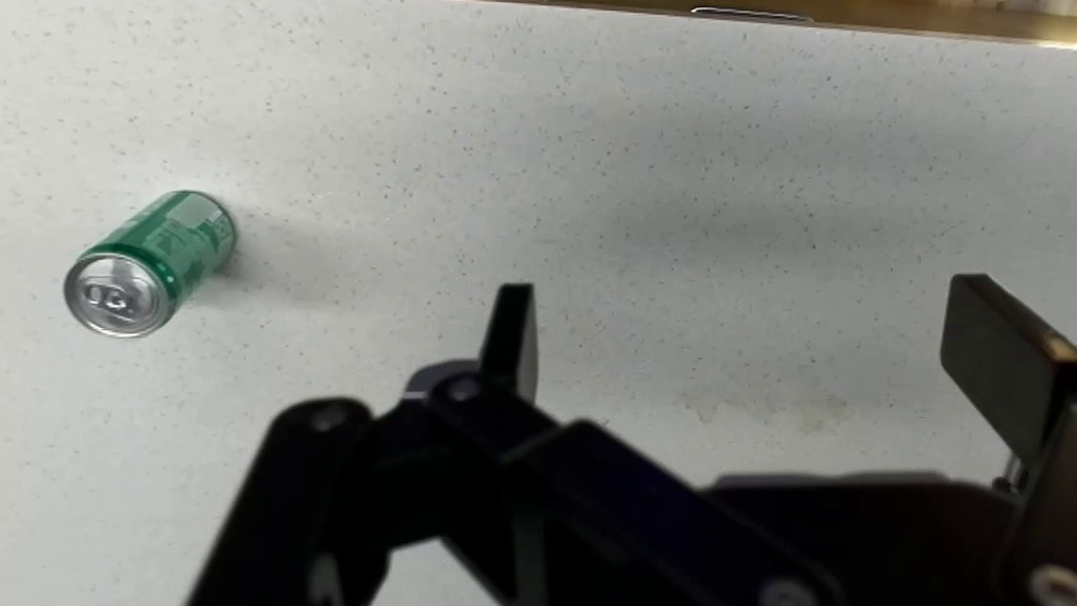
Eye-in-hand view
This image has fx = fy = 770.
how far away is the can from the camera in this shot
Around 17.3 inches.

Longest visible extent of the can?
4.2 inches, roughly.

